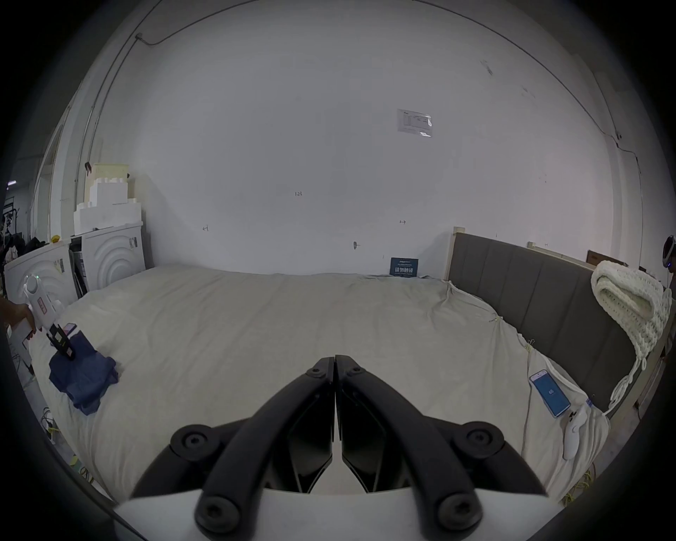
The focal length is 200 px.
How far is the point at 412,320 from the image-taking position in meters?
0.65

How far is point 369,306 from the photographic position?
749mm

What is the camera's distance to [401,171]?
1033 mm

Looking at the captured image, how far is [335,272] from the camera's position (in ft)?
3.91

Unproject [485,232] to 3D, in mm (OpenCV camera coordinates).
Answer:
(998, -262, 1110)

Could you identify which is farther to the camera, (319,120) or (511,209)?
(511,209)

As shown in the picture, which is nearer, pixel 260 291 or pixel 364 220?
pixel 260 291

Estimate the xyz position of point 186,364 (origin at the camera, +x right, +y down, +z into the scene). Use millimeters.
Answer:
(-375, 228, 364)

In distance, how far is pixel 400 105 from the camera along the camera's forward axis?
35.82 inches

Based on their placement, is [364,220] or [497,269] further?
[364,220]

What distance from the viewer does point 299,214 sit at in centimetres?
110.4

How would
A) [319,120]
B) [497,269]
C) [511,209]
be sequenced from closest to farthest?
[497,269] < [319,120] < [511,209]

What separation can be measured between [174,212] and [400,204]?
1.54 metres

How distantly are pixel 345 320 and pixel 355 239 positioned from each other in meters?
0.61

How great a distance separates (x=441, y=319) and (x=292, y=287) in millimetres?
652

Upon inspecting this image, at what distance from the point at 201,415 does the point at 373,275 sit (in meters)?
0.99

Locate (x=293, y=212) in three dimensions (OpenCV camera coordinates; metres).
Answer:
(-0.257, -0.335, 1.102)

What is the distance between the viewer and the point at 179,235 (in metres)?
1.13

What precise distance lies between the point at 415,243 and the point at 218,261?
1.27m

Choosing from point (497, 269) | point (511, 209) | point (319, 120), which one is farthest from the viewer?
point (511, 209)

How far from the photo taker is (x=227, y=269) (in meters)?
1.19

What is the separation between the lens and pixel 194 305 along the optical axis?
644 mm

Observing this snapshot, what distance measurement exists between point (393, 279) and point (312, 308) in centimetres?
53.8
